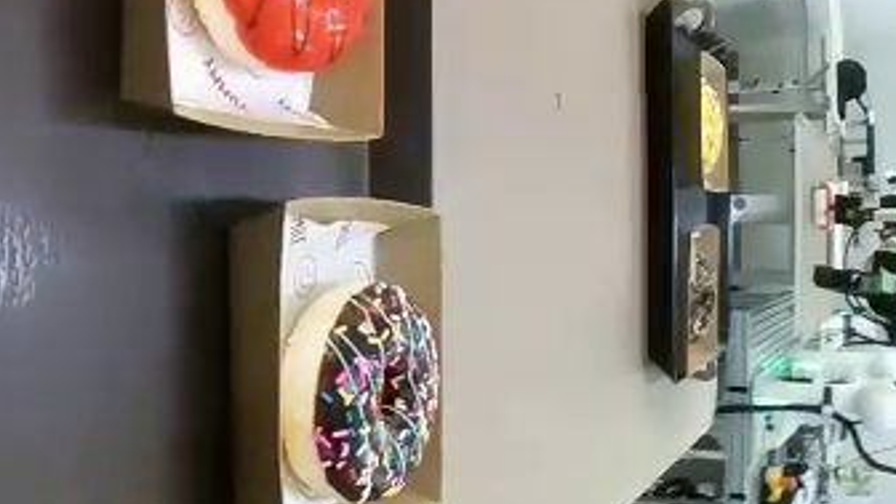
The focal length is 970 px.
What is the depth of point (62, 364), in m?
0.286
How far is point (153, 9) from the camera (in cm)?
29.2
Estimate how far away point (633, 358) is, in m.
0.885
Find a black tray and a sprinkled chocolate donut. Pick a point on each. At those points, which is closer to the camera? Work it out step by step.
Black tray: at (57, 260), depth ≈ 28.3 cm
Sprinkled chocolate donut: at (377, 374), depth ≈ 39.4 cm
Comparison: 28.3 < 39.4
Closer to the camera: black tray
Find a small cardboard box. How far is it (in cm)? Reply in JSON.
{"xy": [164, 52], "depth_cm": 29.0}
